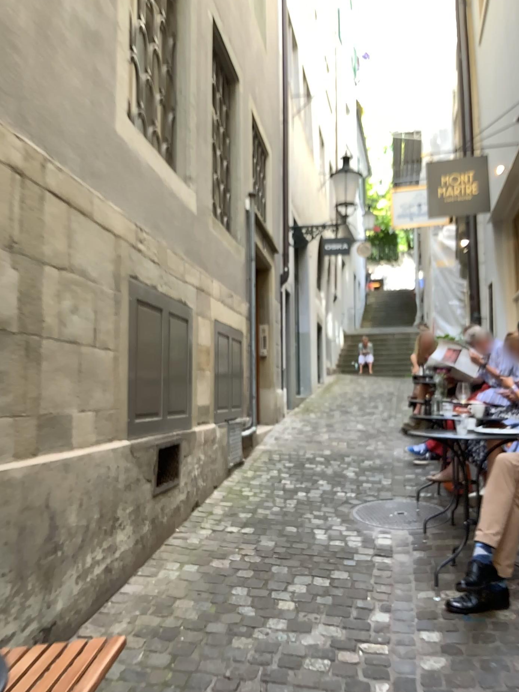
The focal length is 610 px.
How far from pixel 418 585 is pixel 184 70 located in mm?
3809

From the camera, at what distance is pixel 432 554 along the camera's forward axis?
344 centimetres

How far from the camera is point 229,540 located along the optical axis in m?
3.74

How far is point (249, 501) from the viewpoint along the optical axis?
4.61 meters

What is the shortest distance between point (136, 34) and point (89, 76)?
127 cm

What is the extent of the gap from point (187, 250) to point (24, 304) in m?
2.23

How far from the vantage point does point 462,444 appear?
397 centimetres

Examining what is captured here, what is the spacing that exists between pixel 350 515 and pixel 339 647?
177cm

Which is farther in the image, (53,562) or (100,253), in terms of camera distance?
(100,253)

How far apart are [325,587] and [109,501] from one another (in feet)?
3.79

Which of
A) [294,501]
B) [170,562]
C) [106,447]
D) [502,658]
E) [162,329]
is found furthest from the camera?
[294,501]

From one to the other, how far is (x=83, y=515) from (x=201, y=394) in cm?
206

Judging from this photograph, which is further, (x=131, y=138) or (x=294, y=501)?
(x=294, y=501)

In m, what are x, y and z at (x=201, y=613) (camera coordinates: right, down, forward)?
(-0.26, 1.20, 2.76)

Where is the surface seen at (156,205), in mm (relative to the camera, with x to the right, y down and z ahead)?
(-641, -875, 3806)

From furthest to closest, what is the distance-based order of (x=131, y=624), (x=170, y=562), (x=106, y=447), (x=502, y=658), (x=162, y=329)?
1. (x=162, y=329)
2. (x=170, y=562)
3. (x=106, y=447)
4. (x=131, y=624)
5. (x=502, y=658)

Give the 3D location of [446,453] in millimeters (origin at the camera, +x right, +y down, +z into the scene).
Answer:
(1320, 757, 4307)

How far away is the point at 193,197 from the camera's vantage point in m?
4.56

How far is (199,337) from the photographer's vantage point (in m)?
4.59

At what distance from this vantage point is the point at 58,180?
101 inches

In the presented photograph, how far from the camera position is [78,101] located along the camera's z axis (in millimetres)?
2755

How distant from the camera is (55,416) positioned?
2.50 metres

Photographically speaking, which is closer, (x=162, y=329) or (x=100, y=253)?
(x=100, y=253)
